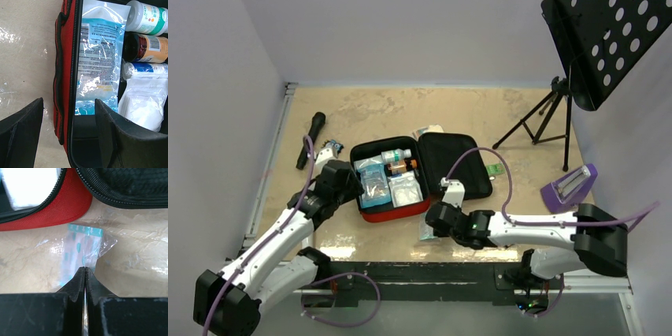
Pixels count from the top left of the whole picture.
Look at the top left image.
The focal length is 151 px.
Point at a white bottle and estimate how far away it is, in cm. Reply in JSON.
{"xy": [151, 15], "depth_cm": 22.1}
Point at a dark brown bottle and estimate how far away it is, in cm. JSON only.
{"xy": [149, 48], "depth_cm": 22.4}
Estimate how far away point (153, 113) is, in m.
0.257
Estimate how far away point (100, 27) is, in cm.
22.3
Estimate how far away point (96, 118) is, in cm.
13.2
